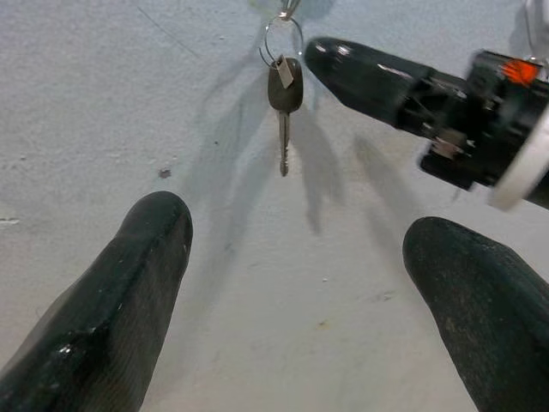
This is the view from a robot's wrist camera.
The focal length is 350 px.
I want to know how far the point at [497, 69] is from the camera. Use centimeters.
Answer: About 14.7 centimeters
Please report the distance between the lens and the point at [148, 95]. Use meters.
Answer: About 0.217 meters
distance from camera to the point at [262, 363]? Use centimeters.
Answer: About 36.6 centimeters
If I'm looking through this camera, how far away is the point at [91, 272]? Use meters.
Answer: About 0.066 meters
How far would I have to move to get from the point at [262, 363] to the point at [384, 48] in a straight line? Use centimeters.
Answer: About 31.5 centimeters
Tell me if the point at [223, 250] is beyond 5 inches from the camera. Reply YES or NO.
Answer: YES
